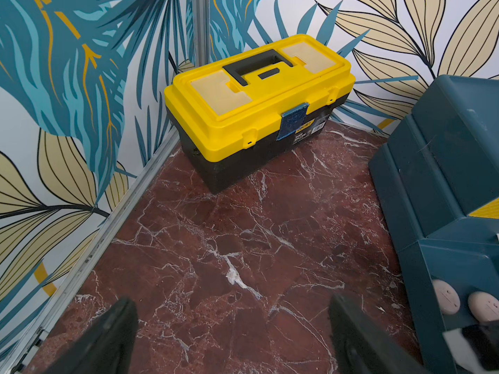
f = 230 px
Which way and how far, horizontally and vertically, to line the fingers up with the yellow toolbox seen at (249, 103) in centimetres? Leave out the unit. Use signs: + is right and up.
2.9, 0.9
Would moving the gripper 10cm in its pointing direction leave it still before the yellow toolbox?
yes
